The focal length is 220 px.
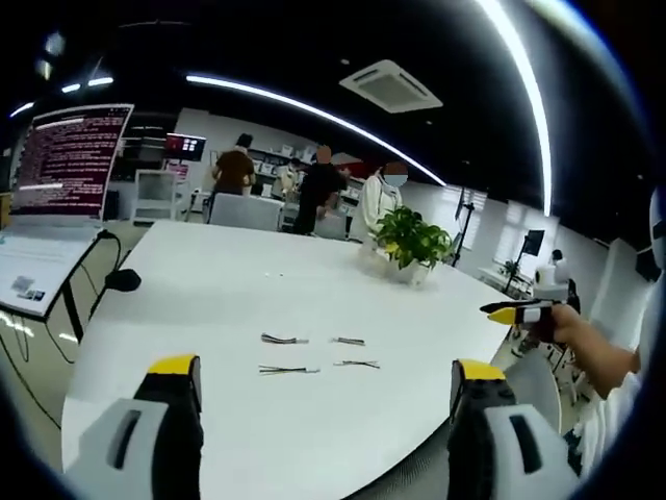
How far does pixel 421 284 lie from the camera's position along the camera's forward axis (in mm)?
1022

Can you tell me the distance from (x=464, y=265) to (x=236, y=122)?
7120 millimetres

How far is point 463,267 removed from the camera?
526.8cm

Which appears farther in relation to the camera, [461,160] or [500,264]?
[500,264]

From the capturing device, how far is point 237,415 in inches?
8.35

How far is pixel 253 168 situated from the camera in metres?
2.346

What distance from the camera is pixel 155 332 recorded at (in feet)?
0.917

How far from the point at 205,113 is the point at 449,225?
6.993 meters

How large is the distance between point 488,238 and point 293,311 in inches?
240.07

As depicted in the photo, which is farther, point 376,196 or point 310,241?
point 376,196

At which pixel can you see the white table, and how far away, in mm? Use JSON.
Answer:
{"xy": [250, 427], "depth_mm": 201}

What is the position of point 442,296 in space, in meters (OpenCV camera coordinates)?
(0.532, 0.173, 0.931)

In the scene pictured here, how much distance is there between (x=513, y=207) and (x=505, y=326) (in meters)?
5.542

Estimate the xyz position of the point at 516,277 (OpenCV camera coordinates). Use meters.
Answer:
(3.294, 0.317, 2.828)

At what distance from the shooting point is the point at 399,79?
1.720 metres

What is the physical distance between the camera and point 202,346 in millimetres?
305

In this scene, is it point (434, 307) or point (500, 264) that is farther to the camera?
point (500, 264)

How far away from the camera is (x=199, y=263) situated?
0.590m
